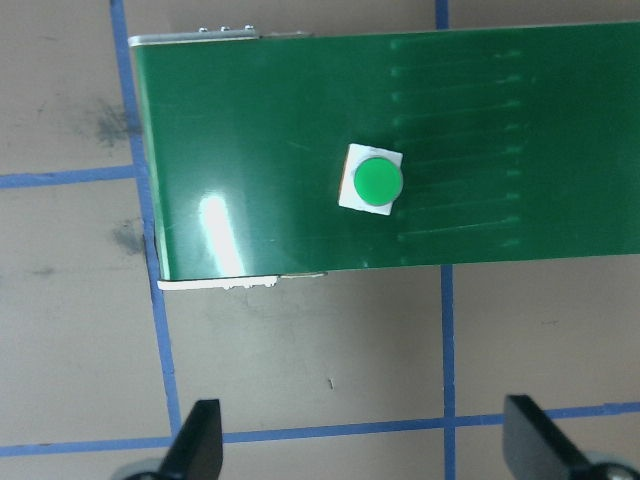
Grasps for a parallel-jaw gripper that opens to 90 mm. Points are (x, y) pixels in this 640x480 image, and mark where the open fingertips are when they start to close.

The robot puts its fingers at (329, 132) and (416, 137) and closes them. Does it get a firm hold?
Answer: No

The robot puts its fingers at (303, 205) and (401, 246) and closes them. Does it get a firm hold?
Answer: No

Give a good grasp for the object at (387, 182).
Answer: [[362, 232], [381, 126]]

